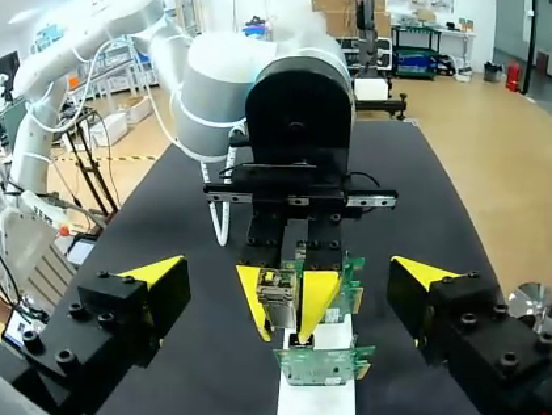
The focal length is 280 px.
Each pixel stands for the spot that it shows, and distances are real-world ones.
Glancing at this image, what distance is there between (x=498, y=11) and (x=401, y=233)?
4.853 m

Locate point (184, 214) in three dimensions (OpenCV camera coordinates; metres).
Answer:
(-0.172, 0.017, 0.503)

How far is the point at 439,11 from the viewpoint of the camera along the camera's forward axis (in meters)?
2.675

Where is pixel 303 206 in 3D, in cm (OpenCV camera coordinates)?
(1.9, 0.0, 19.2)

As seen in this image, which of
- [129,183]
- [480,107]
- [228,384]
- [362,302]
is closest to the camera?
[228,384]

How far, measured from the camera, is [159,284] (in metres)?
0.085

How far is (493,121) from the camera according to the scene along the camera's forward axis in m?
2.065

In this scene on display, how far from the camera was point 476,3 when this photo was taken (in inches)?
96.23

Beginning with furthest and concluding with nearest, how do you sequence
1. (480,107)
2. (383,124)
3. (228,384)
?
(480,107) > (383,124) > (228,384)

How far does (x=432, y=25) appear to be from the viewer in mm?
2812

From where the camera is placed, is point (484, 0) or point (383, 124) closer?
point (383, 124)

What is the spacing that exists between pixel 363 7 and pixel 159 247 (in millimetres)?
2144

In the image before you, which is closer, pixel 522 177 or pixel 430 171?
pixel 430 171

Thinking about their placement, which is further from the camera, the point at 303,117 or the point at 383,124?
the point at 383,124

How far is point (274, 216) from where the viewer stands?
7.59 inches

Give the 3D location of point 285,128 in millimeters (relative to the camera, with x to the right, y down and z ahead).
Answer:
(6, -53, 181)

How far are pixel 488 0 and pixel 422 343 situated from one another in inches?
195.90

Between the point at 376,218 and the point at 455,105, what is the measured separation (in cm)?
287.2

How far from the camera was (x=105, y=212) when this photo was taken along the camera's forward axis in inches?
64.87

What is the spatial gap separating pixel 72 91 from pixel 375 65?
306.5 centimetres

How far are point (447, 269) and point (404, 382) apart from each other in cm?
17.8

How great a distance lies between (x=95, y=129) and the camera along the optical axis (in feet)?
8.660

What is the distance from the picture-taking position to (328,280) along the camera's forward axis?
0.163 meters
